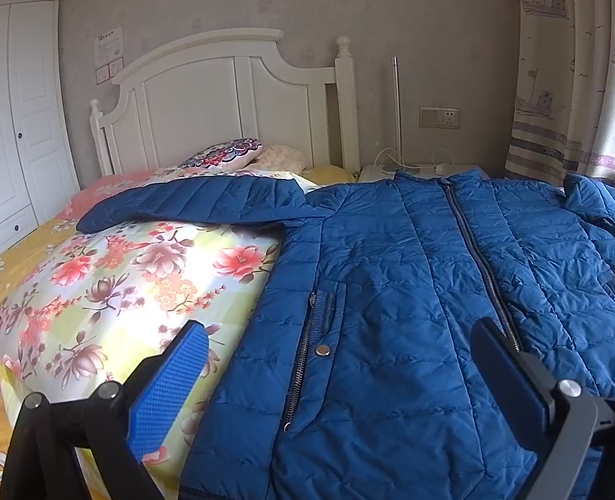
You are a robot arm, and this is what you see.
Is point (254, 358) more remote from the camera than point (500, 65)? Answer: nope
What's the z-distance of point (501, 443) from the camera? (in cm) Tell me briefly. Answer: 14.7 cm from the camera.
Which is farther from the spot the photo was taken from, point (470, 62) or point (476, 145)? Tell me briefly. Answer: Point (476, 145), by depth.
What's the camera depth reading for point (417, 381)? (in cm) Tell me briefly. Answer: 20.8 cm.
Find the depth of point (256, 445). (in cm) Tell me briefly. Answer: Roughly 18.4 cm.
